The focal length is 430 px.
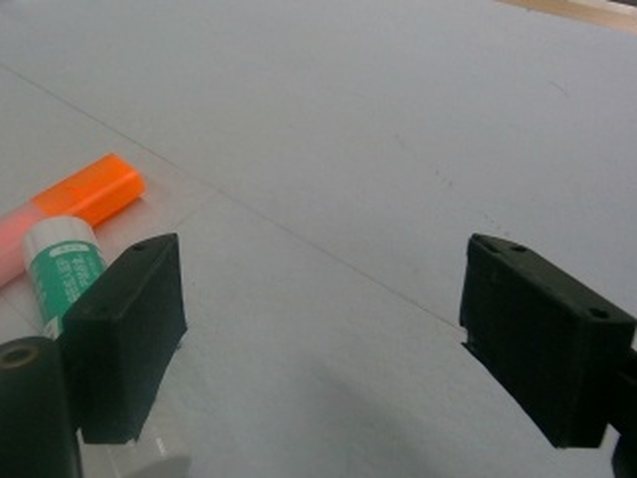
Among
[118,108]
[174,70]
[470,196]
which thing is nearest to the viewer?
[470,196]

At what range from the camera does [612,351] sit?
0.070 meters

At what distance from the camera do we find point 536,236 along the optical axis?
0.192 metres

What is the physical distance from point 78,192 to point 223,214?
0.059 meters

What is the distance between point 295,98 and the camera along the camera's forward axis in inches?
9.82

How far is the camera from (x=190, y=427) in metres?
0.129

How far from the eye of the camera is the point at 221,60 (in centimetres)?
27.4

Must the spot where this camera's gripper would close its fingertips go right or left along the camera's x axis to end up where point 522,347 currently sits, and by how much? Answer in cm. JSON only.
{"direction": "right", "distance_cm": 3.8}

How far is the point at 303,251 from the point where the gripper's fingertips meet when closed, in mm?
64

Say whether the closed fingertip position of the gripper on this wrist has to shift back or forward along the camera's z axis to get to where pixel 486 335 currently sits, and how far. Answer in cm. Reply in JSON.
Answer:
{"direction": "back", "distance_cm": 1.9}

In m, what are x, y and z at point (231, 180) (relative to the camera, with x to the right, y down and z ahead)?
(-0.041, -0.028, 0.201)

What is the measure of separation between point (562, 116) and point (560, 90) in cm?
2.8

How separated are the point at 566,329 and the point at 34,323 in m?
0.160

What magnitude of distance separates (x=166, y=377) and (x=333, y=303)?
0.209ft

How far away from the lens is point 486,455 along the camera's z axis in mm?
132

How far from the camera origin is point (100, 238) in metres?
0.174

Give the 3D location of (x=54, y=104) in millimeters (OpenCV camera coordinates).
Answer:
(-150, -77, 234)

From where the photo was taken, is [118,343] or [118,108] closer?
[118,343]

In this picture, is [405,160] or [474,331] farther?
[405,160]

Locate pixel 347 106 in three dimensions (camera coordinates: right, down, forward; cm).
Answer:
(1.6, -7.5, 24.7)

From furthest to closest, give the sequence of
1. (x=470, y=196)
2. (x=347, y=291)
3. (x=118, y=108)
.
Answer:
(x=118, y=108)
(x=470, y=196)
(x=347, y=291)

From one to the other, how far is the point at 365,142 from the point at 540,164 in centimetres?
8.7

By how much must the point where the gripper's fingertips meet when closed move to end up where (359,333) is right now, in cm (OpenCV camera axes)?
(1.4, 2.7, 4.2)

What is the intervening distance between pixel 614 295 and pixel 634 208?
58 mm

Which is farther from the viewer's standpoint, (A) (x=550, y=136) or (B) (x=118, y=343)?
(A) (x=550, y=136)

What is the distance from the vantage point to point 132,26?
0.987ft

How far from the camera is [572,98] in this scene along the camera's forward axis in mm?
266
